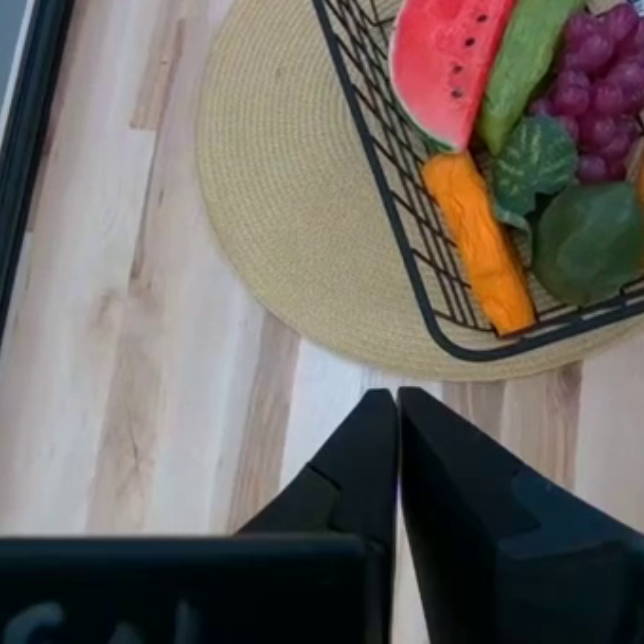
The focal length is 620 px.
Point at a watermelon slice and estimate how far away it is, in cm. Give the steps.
Position in the image: (453, 16)
Opposite edges: (396, 23), (495, 58)
Span in the image = √((495 - 396)² + (58 - 23)²) = 105 px
Physical span ≈ 6.4 cm
Distance from the camera = focal length · physical span / span in the image = 620 · 6.4 / 105 = 37.8 cm
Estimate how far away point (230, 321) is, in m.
0.415
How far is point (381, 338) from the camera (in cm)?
39.0
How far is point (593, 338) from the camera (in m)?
0.363
